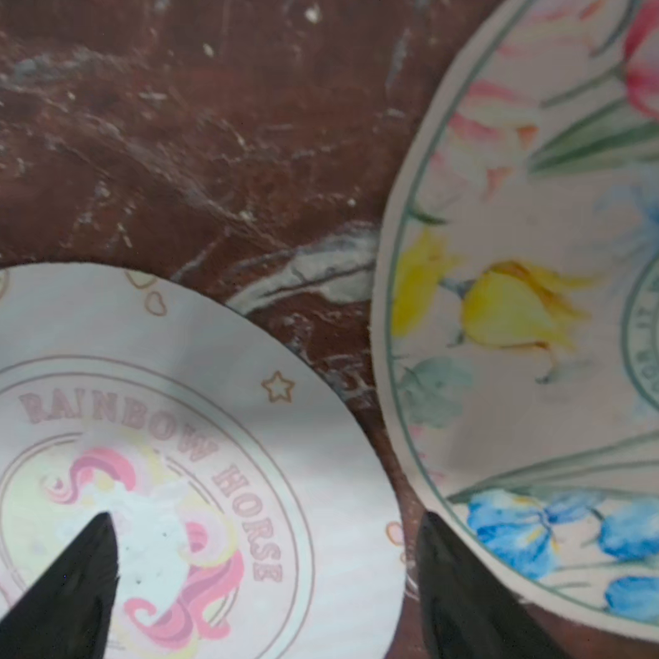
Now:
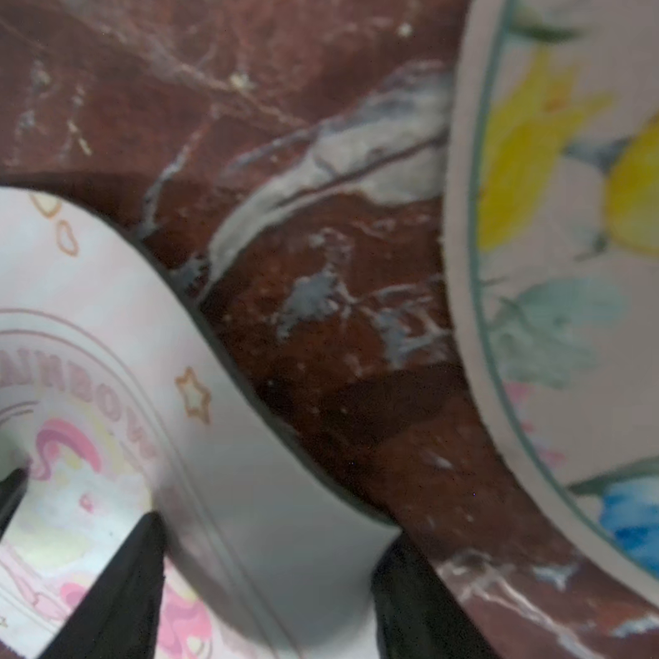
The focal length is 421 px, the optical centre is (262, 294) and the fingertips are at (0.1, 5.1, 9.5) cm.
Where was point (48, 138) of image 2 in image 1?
[99, 232]
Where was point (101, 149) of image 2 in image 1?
[140, 244]
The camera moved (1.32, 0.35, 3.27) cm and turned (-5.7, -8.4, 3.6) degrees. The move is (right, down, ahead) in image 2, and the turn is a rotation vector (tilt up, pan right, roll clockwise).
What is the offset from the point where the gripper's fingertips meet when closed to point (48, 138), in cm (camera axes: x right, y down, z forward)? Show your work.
In image 1: (99, 232)
Lens distortion: small
Without the rotation = (99, 232) rotated by (5.7, 8.4, -3.6) degrees = (160, 200)
Shift in x = 160 - 48 = 112 px
Pixels from centre = 160 - 262 = -102 px
Depth = (focal length * move right - pixels from centre * move ahead) / shift = (421 * 1.32 - (-102) * 3.27) / 112 = (555.72 - (-333.54)) / 112 = 889.26 / 112 = 7.9 cm
Right of the camera: about -4.0 cm
Down from the camera: about -2.7 cm
From the fingertips = (right, down, depth) - fingertips = (-4.0, -2.7, 7.9) - (0.1, 5.1, 9.5) = (-4.1, -7.8, -1.6) cm
Between the fingers? no
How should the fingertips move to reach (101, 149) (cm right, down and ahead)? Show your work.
In image 1: (140, 244)
Lens distortion: small
Without the rotation = (140, 244) rotated by (5.7, 8.4, -3.6) degrees = (199, 209)
Shift in x = 199 - 101 = 98 px
Pixels from centre = 199 - 262 = -63 px
Depth = (focal length * move right - pixels from centre * move ahead) / shift = (421 * 1.32 - (-63) * 3.27) / 98 = (555.72 - (-206.01)) / 98 = 761.73 / 98 = 7.8 cm
Right of the camera: about -3.0 cm
Down from the camera: about -2.5 cm
From the fingertips = (right, down, depth) - fingertips = (-3.0, -2.5, 7.8) - (0.1, 5.1, 9.5) = (-3.1, -7.6, -1.7) cm
Between the fingers? no
